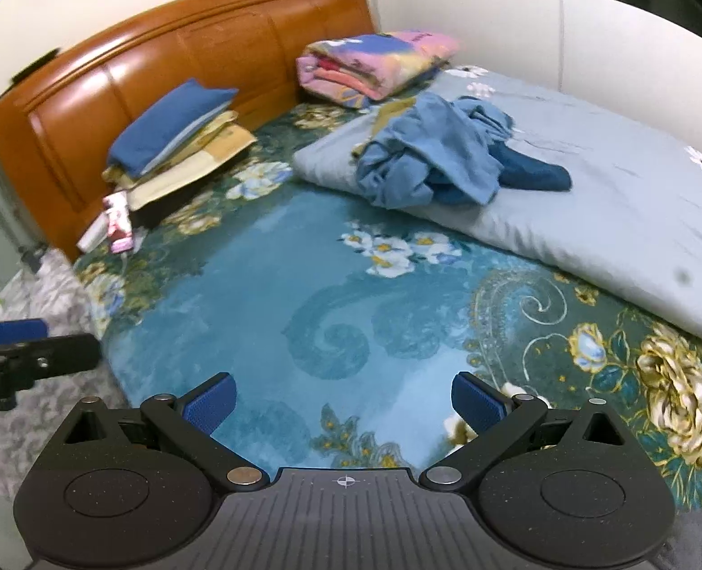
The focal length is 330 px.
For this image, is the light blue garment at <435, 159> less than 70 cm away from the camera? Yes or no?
Yes.

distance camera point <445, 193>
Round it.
Around 57 cm.

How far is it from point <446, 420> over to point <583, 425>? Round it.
Around 34 cm.

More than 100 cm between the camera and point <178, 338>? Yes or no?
No.

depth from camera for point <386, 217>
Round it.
Around 67 cm.

